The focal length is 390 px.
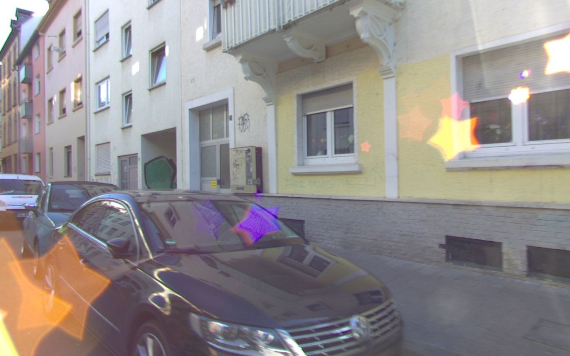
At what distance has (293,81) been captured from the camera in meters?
8.22

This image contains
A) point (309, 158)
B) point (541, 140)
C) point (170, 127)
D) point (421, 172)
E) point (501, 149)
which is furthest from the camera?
point (170, 127)

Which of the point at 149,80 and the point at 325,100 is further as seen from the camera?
the point at 149,80

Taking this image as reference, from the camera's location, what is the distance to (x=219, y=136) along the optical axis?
10936mm

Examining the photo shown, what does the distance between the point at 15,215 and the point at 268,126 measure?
28.2 ft

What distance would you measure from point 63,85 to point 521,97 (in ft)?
80.4

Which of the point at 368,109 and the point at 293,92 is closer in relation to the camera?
the point at 368,109

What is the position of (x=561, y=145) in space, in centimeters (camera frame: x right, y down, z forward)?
(344, -39, 466)

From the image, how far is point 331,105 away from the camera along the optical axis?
749 cm

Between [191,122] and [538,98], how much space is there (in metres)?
8.94

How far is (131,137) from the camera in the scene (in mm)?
15033

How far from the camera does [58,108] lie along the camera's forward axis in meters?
24.4

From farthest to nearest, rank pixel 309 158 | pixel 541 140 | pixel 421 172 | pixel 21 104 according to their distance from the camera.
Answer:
1. pixel 21 104
2. pixel 309 158
3. pixel 421 172
4. pixel 541 140

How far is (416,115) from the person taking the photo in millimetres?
5945

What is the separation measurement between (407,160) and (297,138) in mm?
2655

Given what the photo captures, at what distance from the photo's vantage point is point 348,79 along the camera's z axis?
699cm

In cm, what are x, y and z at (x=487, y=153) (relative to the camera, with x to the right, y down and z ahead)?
(285, -34, 535)

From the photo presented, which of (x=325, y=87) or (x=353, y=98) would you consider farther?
(x=325, y=87)

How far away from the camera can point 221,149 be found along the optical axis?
1092cm

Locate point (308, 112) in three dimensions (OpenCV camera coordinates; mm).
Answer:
(504, -1325, 8103)

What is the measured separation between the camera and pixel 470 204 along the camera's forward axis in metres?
5.17

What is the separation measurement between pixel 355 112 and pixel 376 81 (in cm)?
133

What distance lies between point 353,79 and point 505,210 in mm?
3307
